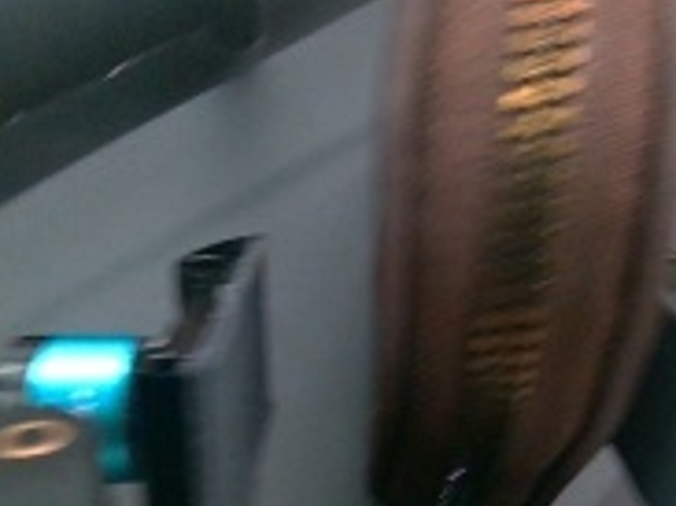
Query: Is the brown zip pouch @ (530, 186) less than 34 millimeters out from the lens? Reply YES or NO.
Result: NO
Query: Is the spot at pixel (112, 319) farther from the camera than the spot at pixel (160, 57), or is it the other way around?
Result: The spot at pixel (160, 57)
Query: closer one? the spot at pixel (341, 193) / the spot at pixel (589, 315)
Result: The spot at pixel (589, 315)
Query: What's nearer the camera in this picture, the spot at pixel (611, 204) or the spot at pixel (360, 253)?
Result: The spot at pixel (611, 204)
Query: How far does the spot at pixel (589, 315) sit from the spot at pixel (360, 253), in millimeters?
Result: ~91 millimeters
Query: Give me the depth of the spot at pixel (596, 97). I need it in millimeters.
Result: ~67 millimeters
